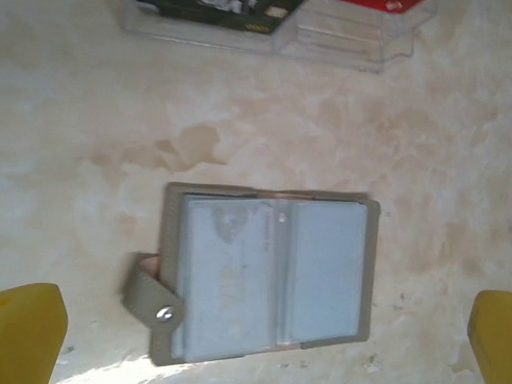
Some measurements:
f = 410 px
How far forward along the gripper's pointing direction does the wallet near column 256, row 270 sit relative to the gripper's fingertips in centimetres?
In the pointing direction, the distance still to close between the jaws and the wallet near column 256, row 270 is 13.1 cm.

How far left/right must the TCP travel to sit in line with the wallet near column 256, row 270 in centimetres?
The side-to-side move that centers the gripper on the wallet near column 256, row 270 is 0.7 cm left.

